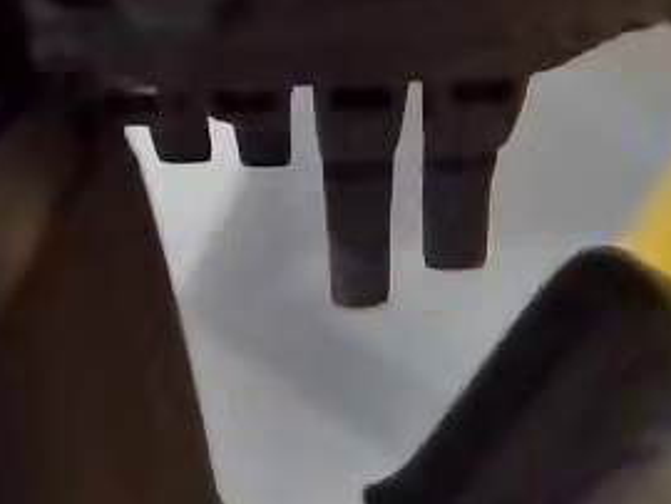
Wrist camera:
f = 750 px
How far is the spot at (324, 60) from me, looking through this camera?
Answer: about 6.7 cm
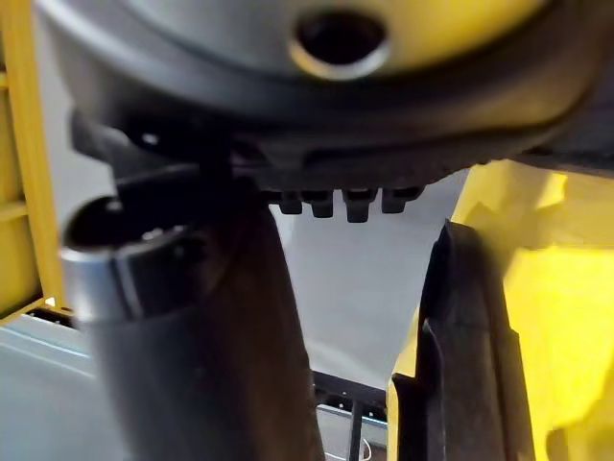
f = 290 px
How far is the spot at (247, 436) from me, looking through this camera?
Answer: about 6.3 cm
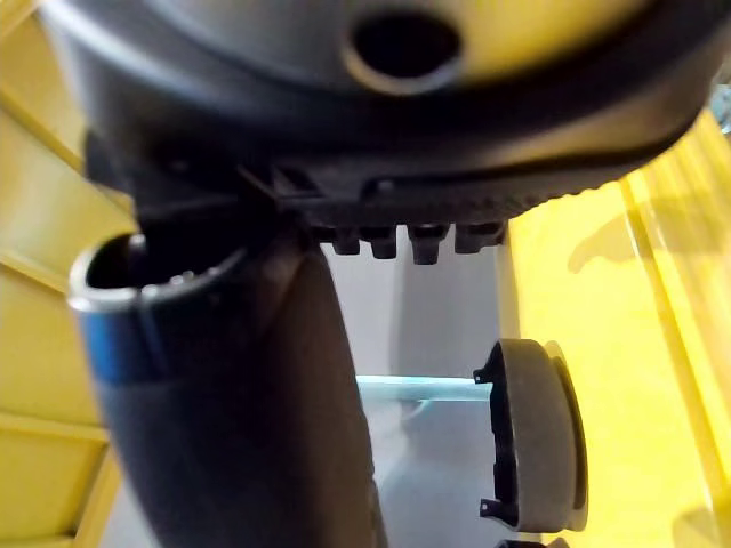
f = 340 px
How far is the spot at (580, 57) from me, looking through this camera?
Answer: about 4.7 cm
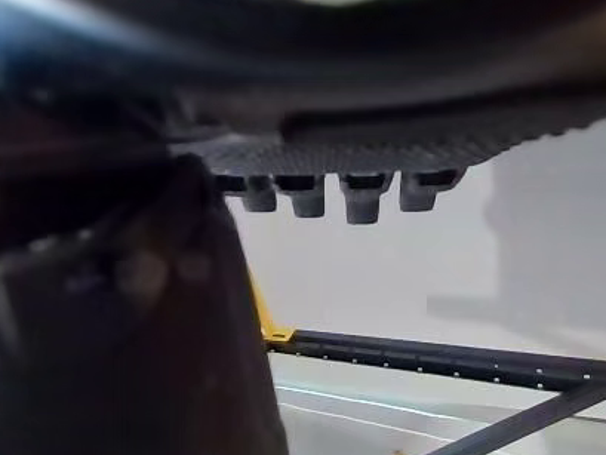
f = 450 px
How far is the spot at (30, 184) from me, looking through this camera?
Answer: about 6.5 cm
